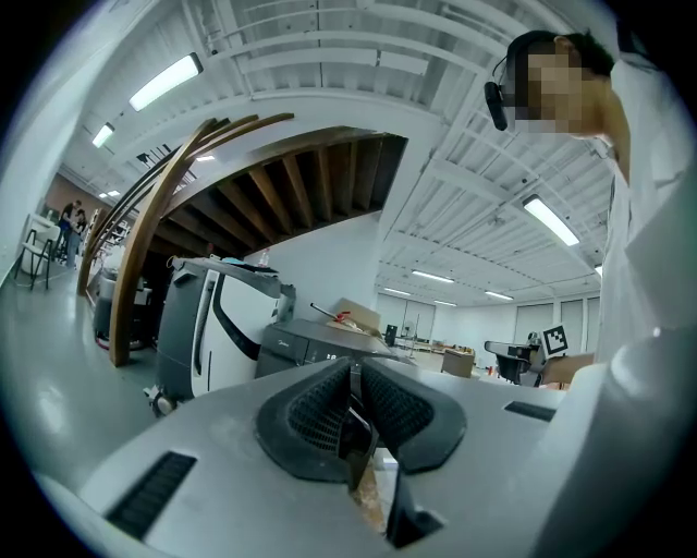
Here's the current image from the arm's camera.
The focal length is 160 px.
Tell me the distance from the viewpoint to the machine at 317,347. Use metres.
0.615
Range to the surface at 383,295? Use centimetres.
526.9
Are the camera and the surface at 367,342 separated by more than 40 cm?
yes
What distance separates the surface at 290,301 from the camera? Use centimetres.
162.2
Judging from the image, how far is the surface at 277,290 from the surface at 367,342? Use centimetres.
68.4
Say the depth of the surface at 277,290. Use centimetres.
106.2
